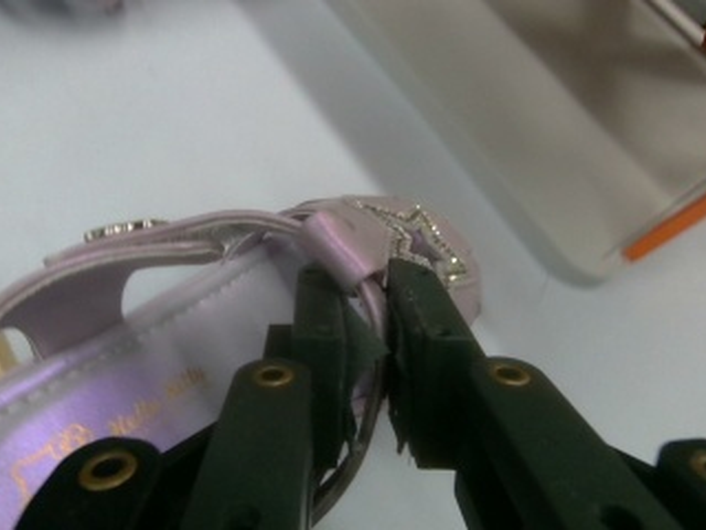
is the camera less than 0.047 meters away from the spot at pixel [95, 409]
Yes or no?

no

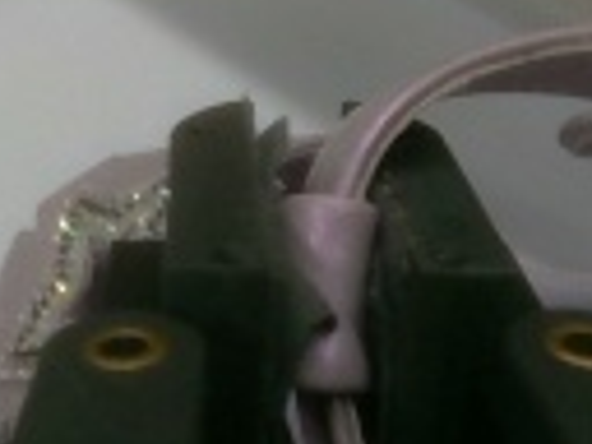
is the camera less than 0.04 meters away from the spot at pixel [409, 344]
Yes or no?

no

